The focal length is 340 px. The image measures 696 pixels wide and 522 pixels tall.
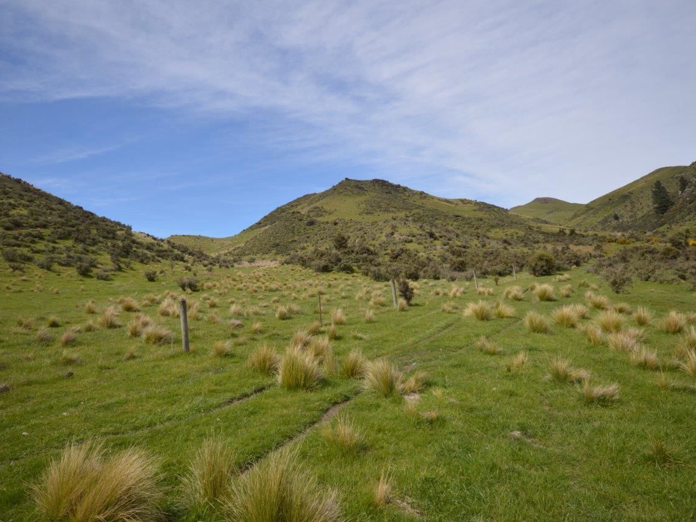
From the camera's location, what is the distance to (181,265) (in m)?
45.6

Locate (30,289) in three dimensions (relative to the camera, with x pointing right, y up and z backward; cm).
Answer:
(-2314, -212, -2419)

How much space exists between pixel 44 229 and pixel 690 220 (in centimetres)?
10467

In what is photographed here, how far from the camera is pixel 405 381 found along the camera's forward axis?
8503 millimetres

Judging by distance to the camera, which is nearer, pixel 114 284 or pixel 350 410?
pixel 350 410

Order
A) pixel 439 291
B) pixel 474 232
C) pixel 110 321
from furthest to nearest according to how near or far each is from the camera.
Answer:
pixel 474 232, pixel 439 291, pixel 110 321

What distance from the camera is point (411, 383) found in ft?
26.3

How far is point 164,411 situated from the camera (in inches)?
279

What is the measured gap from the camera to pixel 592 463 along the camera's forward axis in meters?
5.03

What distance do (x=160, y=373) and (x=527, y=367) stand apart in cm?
1034

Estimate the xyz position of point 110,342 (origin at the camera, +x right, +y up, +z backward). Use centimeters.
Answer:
(-923, -318, -1298)

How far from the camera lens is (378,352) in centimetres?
1222

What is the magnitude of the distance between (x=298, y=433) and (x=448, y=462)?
103 inches

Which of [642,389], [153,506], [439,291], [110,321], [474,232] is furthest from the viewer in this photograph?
[474,232]

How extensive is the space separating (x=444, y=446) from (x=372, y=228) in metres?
70.9

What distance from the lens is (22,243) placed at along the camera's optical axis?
34.3 meters

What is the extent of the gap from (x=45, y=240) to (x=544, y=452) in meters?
49.1

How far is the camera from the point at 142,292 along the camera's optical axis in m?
27.8

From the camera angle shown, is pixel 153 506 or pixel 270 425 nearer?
pixel 153 506

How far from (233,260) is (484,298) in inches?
2097

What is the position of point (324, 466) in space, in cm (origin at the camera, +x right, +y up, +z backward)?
(-35, -304, -499)

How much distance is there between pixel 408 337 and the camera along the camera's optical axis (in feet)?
46.6

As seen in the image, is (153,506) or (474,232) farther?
(474,232)
